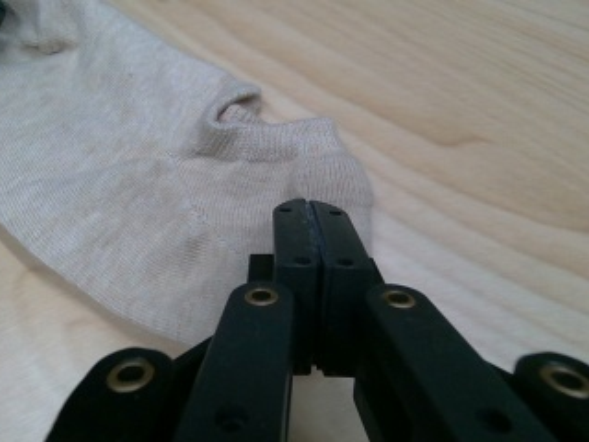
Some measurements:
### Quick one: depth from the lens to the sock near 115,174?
Around 104 mm.

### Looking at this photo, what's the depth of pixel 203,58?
Around 150 mm.

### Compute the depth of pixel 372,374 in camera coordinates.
Around 71 mm.

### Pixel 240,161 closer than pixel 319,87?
Yes.

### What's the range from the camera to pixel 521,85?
Around 155 mm.

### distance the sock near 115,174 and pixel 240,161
Around 34 mm.

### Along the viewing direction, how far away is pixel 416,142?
Around 138 mm.

